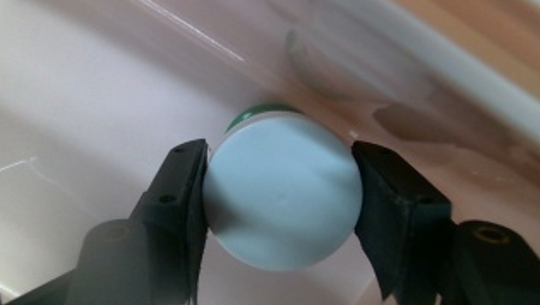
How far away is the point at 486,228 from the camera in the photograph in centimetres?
7.2

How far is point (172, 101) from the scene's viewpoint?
157mm

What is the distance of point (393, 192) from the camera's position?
0.258ft

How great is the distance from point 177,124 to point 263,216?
3.30 inches

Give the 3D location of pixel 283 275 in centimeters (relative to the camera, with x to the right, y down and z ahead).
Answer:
(0.6, 5.7, 17.4)

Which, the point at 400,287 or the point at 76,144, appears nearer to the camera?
the point at 400,287

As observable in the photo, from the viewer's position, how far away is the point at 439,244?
7.6 cm

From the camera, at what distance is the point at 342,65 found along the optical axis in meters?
0.16

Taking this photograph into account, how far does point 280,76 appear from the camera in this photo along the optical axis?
157mm

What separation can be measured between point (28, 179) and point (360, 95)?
0.15 m

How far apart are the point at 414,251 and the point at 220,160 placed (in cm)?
4.5

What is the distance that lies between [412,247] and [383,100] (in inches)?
3.78

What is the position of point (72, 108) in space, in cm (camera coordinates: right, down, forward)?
(-8.5, -1.9, 15.5)

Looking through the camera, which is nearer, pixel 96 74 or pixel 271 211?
pixel 271 211

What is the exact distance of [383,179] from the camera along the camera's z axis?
0.08m

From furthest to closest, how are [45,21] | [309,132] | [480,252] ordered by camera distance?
[45,21] > [309,132] > [480,252]

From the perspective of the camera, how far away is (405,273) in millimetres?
77

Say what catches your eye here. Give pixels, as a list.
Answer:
- green band (254, 112)
